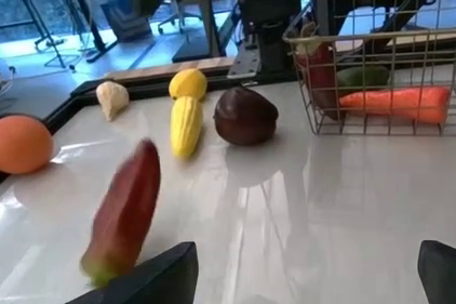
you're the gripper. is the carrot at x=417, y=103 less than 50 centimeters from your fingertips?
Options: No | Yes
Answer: Yes
